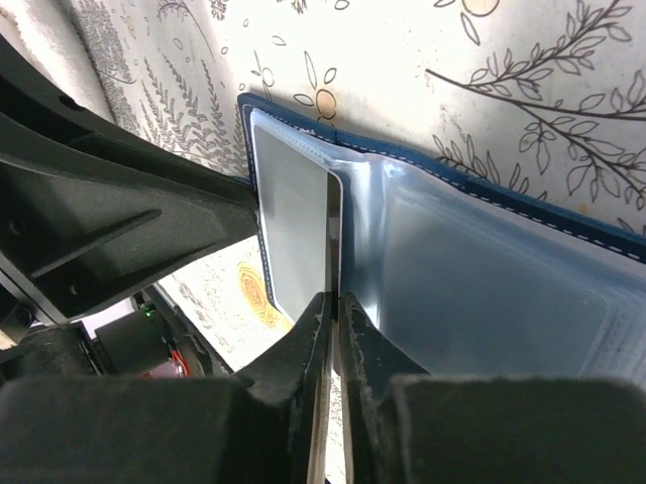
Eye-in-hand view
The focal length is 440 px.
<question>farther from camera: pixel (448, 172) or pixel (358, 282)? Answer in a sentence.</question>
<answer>I think pixel (358, 282).</answer>
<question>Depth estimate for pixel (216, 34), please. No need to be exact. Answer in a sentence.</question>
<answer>It's roughly 17 cm from the lens.</answer>
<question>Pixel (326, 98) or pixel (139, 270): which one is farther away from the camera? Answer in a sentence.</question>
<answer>My answer is pixel (139, 270).</answer>
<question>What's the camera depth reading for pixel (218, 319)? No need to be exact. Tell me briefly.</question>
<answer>Around 32 cm.</answer>
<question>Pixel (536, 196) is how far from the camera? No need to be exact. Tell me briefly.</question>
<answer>9 cm or so.</answer>
